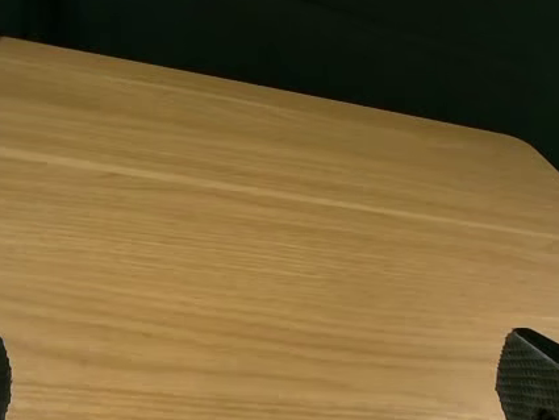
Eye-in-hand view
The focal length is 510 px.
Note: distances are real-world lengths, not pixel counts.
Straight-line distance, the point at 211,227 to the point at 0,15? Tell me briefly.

approx 48.7 cm

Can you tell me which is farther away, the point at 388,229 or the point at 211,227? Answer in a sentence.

The farther one is the point at 388,229.

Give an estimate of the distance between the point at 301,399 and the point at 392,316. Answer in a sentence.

I get 9.9 cm.

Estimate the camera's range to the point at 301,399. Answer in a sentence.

That's 27.8 cm.

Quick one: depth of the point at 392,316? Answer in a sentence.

That's 34.9 cm.

